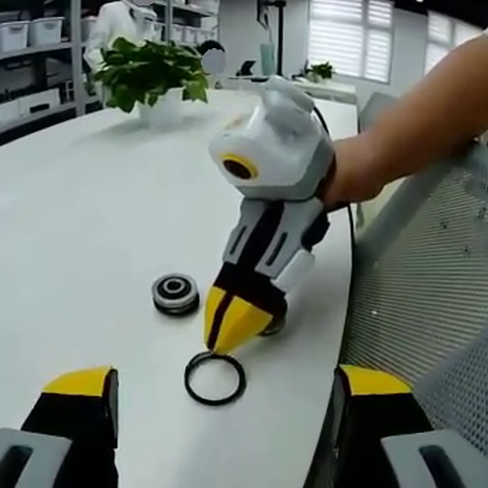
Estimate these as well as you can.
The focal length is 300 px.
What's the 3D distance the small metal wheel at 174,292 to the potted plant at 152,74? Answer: The 3D distance between the small metal wheel at 174,292 and the potted plant at 152,74 comes to 74.4 centimeters.
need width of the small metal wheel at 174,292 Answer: The small metal wheel at 174,292 measures 4.1 centimeters across.
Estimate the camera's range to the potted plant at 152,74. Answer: From the lens, the potted plant at 152,74 is about 76.0 centimeters away.
